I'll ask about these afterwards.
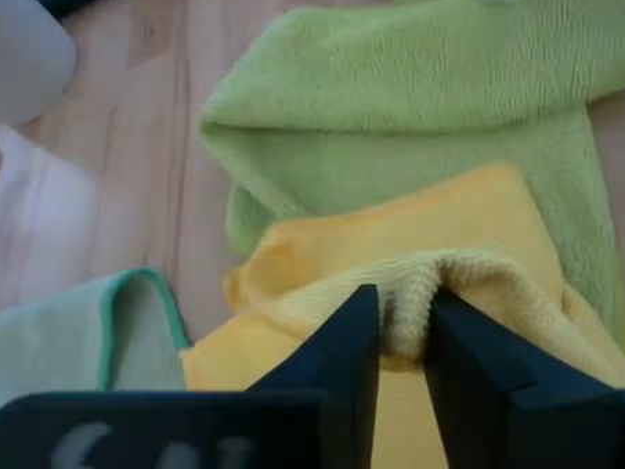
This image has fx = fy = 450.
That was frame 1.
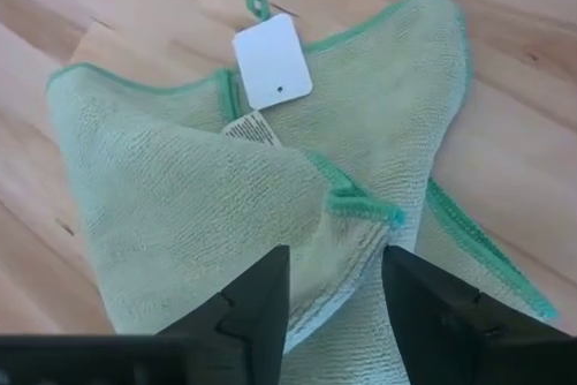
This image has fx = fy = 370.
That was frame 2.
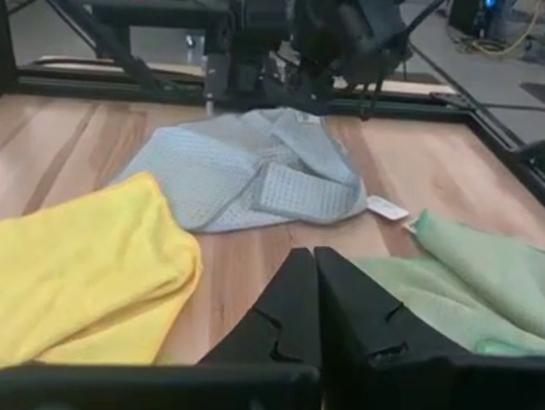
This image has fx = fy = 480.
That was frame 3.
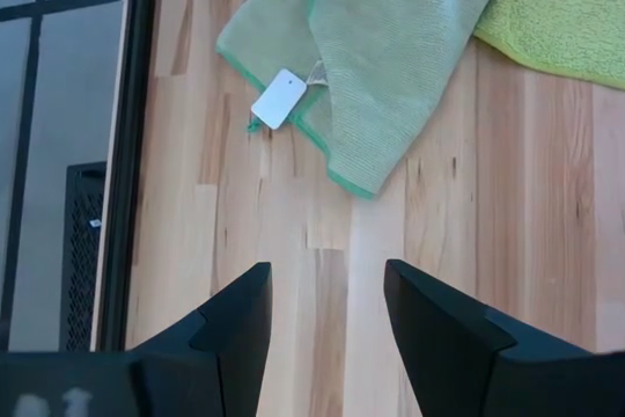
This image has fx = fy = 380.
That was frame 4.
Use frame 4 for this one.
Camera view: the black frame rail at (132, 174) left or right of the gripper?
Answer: left
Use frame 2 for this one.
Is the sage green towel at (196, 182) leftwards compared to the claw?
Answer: Yes.
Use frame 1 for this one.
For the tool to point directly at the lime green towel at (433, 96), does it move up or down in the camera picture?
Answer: up
